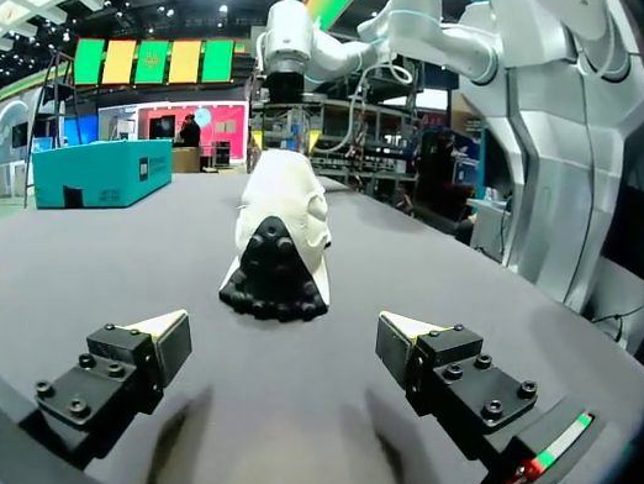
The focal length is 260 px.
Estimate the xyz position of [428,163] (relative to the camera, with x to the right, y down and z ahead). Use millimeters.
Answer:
(1949, -1365, 4282)

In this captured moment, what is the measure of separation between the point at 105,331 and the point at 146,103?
252.33 inches

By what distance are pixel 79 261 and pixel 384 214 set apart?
0.56 meters

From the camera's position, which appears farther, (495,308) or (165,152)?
(165,152)

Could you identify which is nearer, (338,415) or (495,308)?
(338,415)

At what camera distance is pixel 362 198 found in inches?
28.30

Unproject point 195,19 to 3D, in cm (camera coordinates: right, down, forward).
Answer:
(-254.1, -466.8, 348.4)

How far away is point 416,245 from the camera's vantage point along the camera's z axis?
1.279 feet

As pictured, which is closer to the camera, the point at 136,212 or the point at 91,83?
the point at 136,212

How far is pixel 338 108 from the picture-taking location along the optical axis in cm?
246.5

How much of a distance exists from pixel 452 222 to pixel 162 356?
13.426ft

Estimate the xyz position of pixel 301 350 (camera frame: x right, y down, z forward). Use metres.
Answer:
(-0.012, 0.073, 0.166)

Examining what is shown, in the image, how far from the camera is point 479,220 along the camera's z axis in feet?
3.69

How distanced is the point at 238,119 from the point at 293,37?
214.44 inches

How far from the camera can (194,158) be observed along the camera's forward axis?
329.6cm

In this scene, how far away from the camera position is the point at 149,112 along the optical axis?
4305mm

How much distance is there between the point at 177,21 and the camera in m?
3.34

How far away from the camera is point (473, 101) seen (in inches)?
22.00

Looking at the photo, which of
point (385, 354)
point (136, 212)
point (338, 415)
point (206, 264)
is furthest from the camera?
point (136, 212)

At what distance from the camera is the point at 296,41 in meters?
0.40

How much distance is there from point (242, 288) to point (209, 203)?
0.40 metres

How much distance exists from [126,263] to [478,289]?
399 mm

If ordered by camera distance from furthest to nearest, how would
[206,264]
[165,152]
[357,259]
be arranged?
[165,152] > [357,259] > [206,264]
